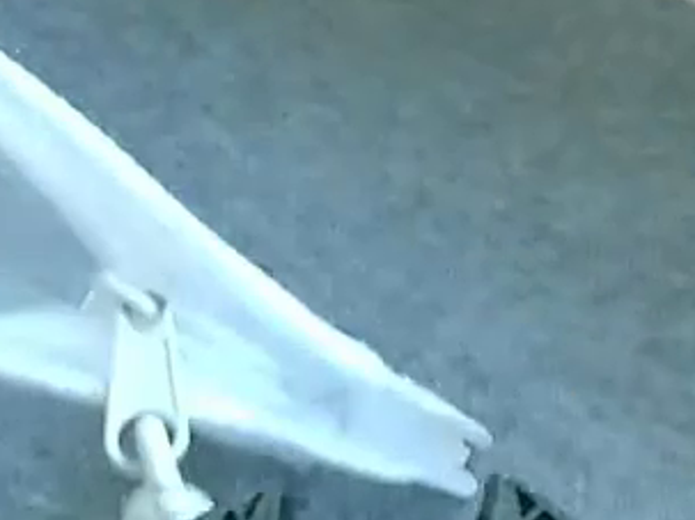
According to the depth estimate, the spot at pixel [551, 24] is 49.7 centimeters from the camera.
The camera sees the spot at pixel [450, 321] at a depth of 35.3 centimeters.
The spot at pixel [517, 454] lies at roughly 31.2 centimeters from the camera.
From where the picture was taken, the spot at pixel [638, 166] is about 41.7 centimeters away.
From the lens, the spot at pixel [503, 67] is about 47.0 centimeters away.
